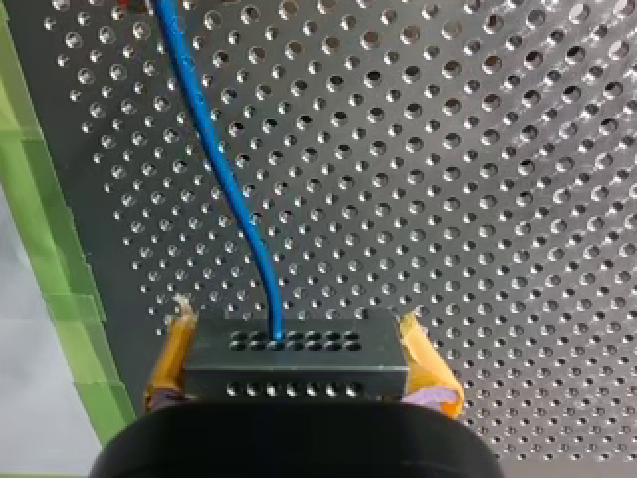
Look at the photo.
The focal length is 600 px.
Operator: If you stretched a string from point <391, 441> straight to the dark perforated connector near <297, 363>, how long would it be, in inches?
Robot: 1.4 inches or so.
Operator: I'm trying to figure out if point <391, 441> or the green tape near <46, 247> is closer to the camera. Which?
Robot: Should be point <391, 441>.
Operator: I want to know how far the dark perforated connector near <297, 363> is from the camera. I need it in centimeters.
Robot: It's about 10.9 centimeters away.
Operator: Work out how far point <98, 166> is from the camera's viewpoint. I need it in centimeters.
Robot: 36.7 centimeters from the camera.
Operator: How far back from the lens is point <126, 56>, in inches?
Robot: Close to 13.0 inches.
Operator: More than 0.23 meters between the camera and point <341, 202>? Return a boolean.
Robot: True
